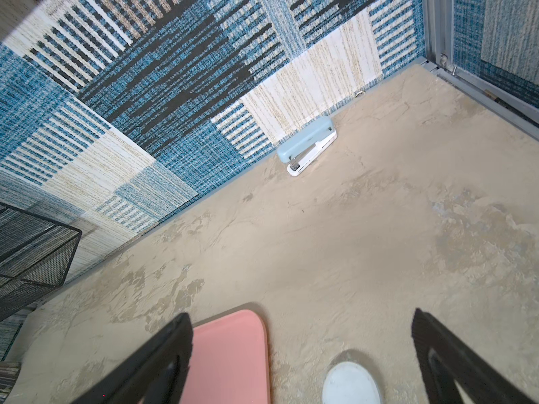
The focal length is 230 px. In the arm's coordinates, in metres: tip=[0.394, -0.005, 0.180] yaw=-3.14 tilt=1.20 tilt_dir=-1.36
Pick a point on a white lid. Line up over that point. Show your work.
White lid: at (352, 383)
Spot straight below the gripper: (387, 367)
Gap right in the picture: about -0.033 m
Gap up in the picture: about -0.011 m
Picture right, in the arm's axes = (cos(yaw), sin(yaw)) = (cos(-3.14), sin(-3.14)) = (-1.000, -0.002)
Picture up, in the arm's axes = (-sin(yaw), cos(yaw)) = (0.002, -1.000)
Move = gap right * picture right + gap up * picture up = -0.033 * (-1.000, -0.002) + (-0.011) * (0.002, -1.000) = (0.033, 0.011) m
Target = tip + move = (0.394, -0.005) + (0.033, 0.011) = (0.427, 0.006) m
Distance to move = sqrt(0.033^2 + 0.011^2) = 0.035 m
Lined up before the move (within 0.02 m)? 0.035 >= 0.02, so no
